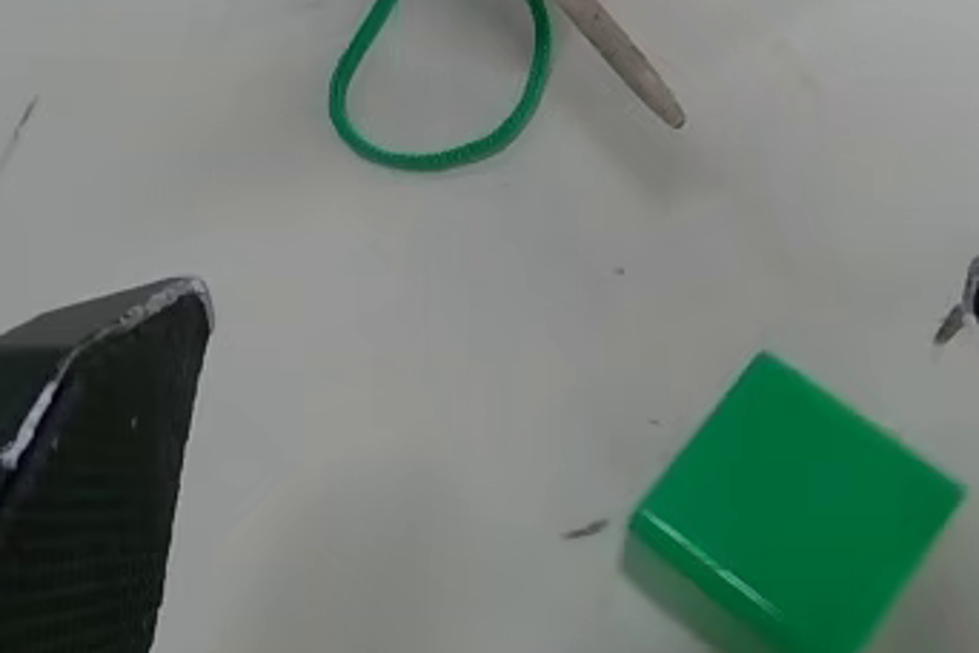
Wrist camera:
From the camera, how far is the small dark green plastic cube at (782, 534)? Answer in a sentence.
From the viewpoint of this photo, the small dark green plastic cube at (782, 534) is 118 mm away.
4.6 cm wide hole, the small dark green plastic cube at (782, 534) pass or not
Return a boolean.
True
